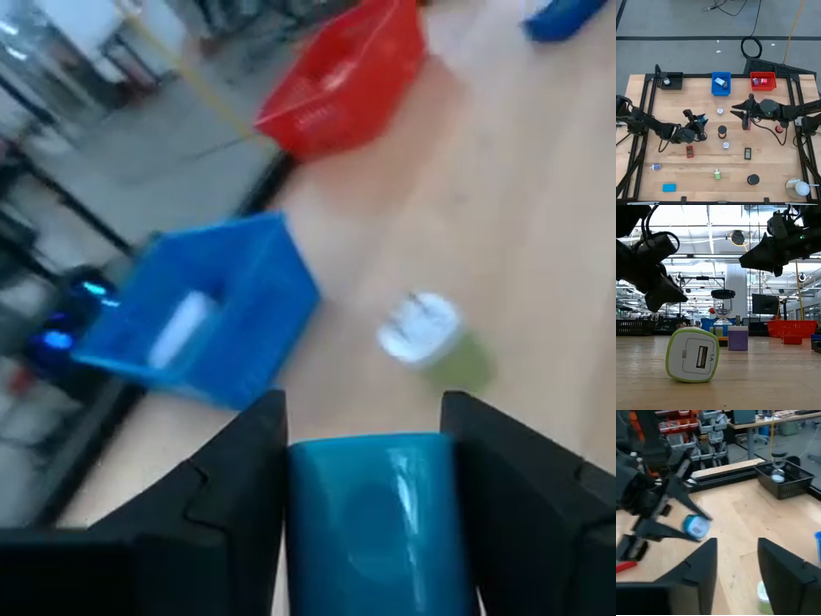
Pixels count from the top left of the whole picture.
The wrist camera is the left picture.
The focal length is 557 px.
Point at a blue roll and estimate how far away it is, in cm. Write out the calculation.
Pixel: (377, 512)
Endpoints: (287, 532), (462, 522)
Span in the image = √((462 − 287)² + (532 − 522)²) = 175 px
Physical span ≈ 2.6 cm
Distance from the camera = focal length × physical span / span in the image = 557 × 2.6 / 175 = 8.3 cm
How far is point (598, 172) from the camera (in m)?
0.262
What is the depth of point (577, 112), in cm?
30.0
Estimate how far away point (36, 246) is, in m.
2.784
